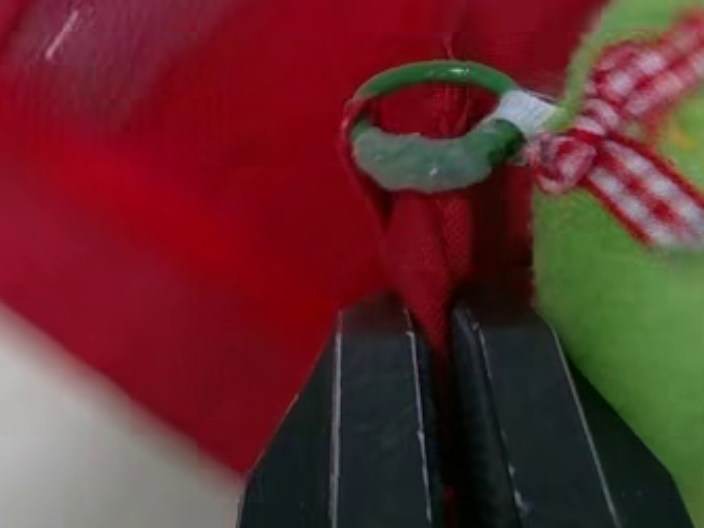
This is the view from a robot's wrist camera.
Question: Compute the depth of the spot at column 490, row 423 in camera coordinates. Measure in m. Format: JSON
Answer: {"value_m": 0.066}

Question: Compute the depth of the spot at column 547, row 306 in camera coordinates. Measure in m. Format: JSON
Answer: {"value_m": 0.080}

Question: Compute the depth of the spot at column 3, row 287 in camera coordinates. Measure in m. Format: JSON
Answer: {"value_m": 0.183}

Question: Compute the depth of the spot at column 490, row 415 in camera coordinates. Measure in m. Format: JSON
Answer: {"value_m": 0.067}

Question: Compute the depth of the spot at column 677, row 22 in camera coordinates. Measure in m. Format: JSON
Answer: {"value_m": 0.087}

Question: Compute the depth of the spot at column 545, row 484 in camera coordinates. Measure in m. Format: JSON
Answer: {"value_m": 0.061}

